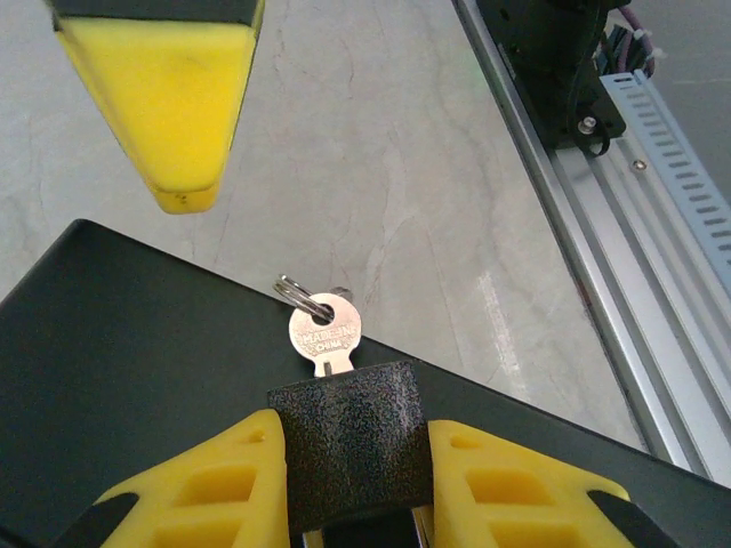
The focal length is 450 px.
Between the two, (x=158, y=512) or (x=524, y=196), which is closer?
(x=158, y=512)

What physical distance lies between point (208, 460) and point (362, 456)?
2.8 centimetres

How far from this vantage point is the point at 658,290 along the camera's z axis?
1.017ft

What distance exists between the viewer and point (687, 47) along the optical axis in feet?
1.351

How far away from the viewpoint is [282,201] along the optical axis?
33.7cm

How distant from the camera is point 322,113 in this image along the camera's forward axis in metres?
0.375

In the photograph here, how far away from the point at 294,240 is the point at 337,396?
243 mm

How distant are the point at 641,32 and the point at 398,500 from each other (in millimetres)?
495

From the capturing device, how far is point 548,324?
0.978 feet

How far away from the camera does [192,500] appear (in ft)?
0.222

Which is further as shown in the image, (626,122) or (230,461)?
(626,122)

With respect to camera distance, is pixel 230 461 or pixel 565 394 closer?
pixel 230 461

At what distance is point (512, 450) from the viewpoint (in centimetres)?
7.5

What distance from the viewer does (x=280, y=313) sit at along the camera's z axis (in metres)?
0.119

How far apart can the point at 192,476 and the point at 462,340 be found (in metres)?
0.243

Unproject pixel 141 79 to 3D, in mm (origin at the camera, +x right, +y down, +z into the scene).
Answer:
(-43, -39, 88)

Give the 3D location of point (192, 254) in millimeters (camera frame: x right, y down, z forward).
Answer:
(-118, -15, 317)
